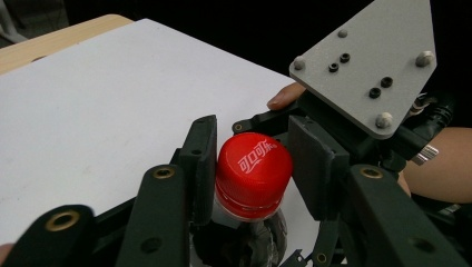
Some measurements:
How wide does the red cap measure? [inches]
Close to 1.1in.
